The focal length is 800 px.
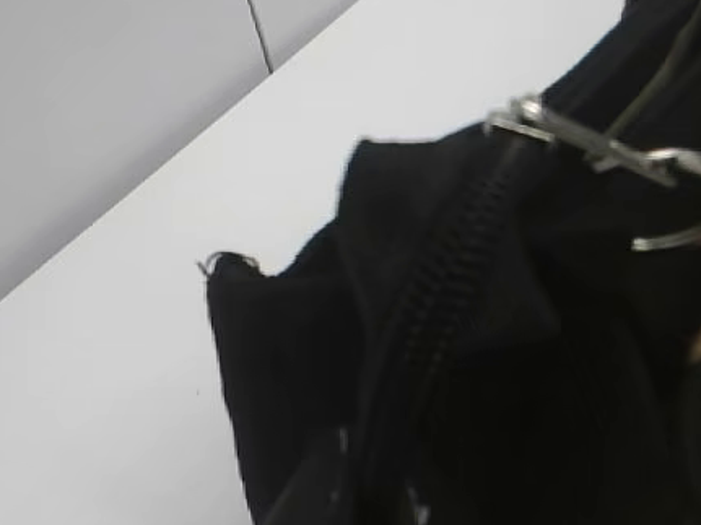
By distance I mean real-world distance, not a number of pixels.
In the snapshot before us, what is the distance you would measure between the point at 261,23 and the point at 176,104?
0.082m

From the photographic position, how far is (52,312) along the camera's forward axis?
0.410m

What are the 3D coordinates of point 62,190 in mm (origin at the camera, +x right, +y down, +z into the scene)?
(-156, -39, 438)

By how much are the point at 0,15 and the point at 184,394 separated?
0.193m

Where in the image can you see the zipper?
(597, 153)

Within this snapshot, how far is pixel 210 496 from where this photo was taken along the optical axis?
325mm

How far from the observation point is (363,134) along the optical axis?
1.580ft

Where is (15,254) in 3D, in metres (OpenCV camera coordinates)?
(-0.178, -0.004, 0.429)

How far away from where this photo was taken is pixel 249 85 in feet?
1.726

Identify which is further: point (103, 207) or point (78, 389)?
point (103, 207)

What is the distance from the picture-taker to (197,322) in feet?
1.294

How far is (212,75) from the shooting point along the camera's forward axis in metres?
0.496

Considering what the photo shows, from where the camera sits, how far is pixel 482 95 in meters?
0.492

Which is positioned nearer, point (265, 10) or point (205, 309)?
point (205, 309)

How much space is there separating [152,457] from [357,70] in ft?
0.970

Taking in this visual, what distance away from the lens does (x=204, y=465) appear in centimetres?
33.6

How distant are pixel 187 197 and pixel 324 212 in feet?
0.277

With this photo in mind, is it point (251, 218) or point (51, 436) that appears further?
point (251, 218)
